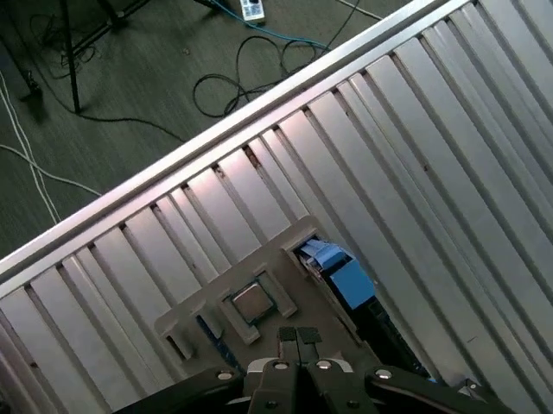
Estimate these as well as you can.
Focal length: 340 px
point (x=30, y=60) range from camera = 46.9 inches
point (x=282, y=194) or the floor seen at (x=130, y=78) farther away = The floor seen at (x=130, y=78)
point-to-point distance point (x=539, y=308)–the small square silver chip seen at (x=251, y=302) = 13.0 inches
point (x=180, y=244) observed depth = 14.9 inches
